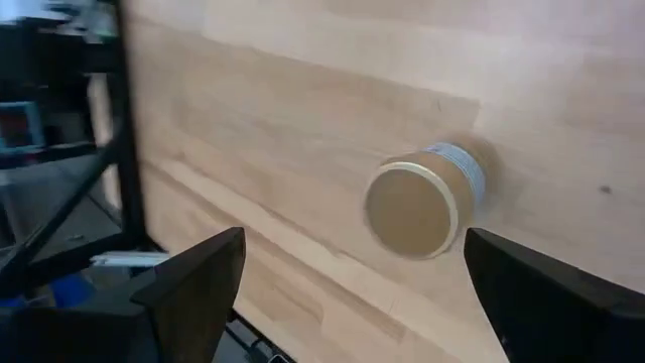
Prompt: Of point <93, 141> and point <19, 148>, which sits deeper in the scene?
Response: point <93, 141>

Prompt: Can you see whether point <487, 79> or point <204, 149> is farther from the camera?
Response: The farther one is point <204, 149>.

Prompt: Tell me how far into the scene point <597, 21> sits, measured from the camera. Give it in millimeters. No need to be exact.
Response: Close to 191 mm.

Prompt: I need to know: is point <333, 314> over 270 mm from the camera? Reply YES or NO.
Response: YES

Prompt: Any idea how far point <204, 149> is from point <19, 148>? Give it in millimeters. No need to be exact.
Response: The distance is about 2340 mm.

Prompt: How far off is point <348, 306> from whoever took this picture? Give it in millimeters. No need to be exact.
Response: Its depth is about 384 mm.

